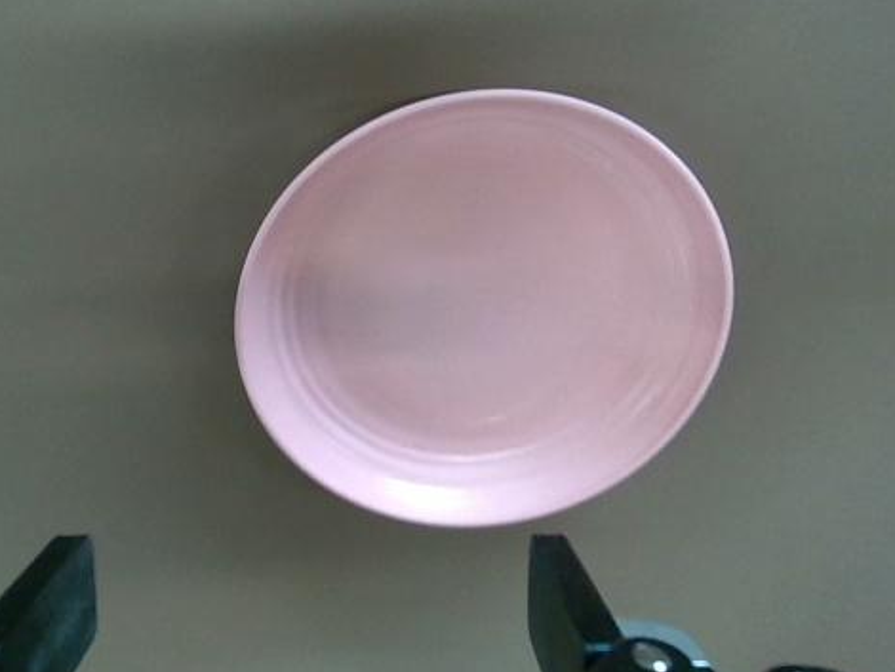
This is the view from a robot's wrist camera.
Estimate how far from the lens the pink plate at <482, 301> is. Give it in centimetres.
31.3
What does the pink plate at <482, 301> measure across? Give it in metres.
0.194
